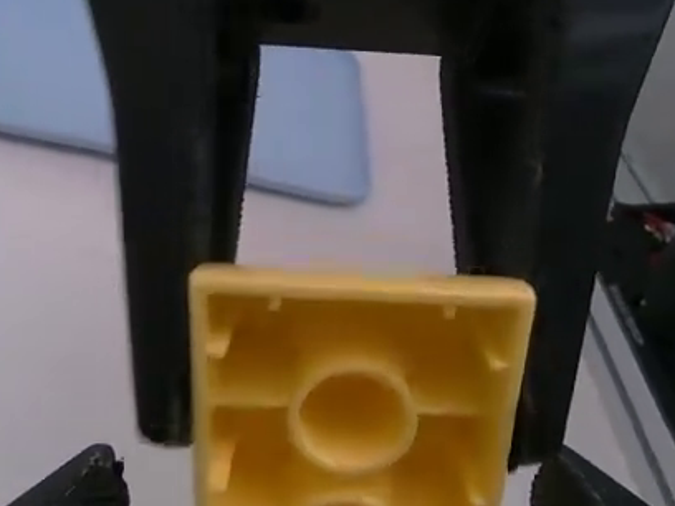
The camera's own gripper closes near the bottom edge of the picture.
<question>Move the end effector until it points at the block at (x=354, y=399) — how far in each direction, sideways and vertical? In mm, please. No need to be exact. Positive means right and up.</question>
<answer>[+3, +29]</answer>
